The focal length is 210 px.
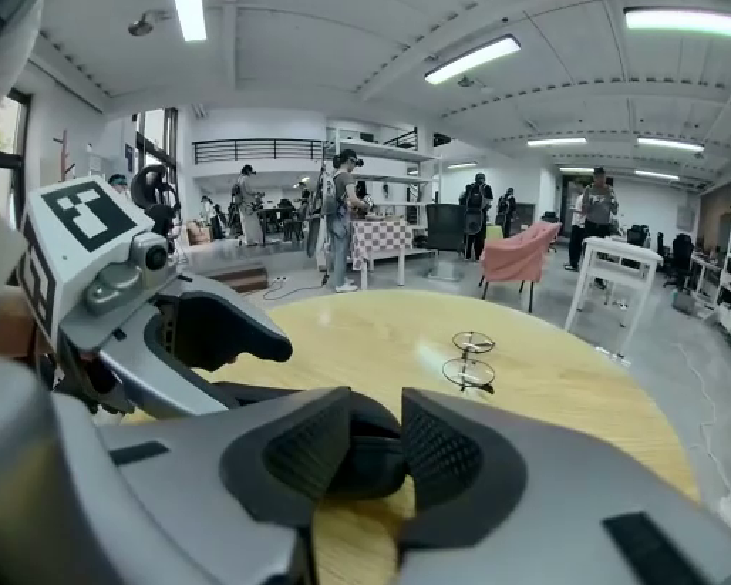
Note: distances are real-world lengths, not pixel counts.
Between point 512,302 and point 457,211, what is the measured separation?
3.994ft

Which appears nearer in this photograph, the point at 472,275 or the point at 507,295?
the point at 507,295

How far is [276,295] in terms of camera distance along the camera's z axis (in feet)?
7.889

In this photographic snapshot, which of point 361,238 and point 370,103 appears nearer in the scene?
point 361,238

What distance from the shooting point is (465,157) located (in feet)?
15.367

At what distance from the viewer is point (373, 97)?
293.6cm

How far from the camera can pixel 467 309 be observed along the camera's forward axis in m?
0.365

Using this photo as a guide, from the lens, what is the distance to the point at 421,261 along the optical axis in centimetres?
366.3

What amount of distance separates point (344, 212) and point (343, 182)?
30.1 centimetres

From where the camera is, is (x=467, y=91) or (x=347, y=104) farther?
(x=347, y=104)

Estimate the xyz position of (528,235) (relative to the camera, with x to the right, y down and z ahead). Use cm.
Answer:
(174.0, -60.3, 189.0)

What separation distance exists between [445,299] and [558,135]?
5.917 m

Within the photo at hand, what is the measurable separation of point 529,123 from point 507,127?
1.821ft

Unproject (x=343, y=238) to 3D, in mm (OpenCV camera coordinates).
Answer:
(-236, -568, 2212)

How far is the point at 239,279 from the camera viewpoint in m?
2.499

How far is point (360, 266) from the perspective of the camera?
224.9cm

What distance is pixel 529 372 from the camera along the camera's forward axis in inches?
8.16
